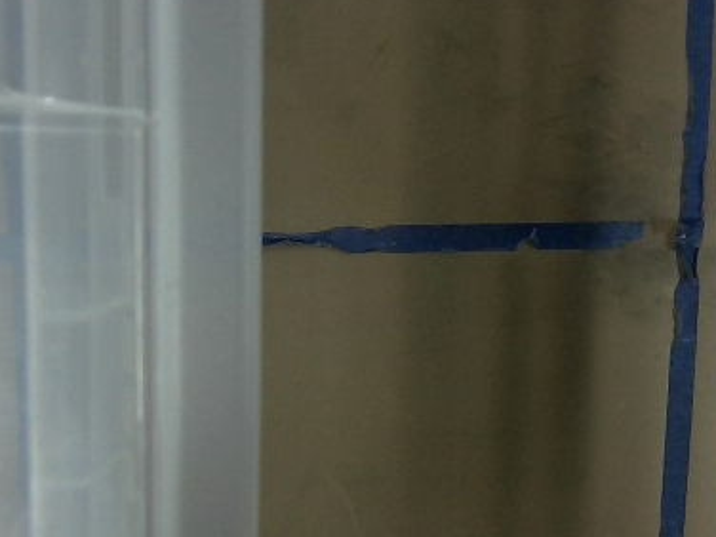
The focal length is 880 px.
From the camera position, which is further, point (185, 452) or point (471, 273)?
point (471, 273)

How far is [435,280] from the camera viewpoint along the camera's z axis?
0.321 meters

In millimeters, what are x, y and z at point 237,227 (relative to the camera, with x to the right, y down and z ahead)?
(-20, -7, 145)

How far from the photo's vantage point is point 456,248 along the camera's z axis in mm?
320

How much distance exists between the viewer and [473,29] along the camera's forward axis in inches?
12.15

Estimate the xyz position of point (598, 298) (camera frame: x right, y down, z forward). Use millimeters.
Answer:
(89, 11, 326)

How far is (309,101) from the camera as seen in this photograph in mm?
308

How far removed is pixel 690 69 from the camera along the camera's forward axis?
0.316m

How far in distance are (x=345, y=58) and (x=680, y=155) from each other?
0.416ft

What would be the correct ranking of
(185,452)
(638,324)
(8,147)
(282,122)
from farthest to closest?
1. (638,324)
2. (282,122)
3. (8,147)
4. (185,452)

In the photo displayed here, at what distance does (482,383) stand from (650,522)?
8.9 centimetres

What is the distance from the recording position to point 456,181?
31.6cm

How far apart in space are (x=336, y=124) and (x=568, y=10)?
0.091 meters

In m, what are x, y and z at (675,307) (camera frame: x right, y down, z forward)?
(0.119, 0.015, 0.329)

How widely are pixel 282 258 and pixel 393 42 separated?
8.5 cm

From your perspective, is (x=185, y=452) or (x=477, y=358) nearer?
(x=185, y=452)

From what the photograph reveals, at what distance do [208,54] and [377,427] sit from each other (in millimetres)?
210

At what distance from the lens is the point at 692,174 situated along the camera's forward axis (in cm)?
32.2

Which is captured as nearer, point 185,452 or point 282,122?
point 185,452

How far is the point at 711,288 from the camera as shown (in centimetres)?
32.9

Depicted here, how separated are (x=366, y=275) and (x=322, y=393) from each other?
0.047m

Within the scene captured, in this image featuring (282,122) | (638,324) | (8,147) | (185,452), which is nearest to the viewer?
(185,452)

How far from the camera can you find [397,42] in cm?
30.7
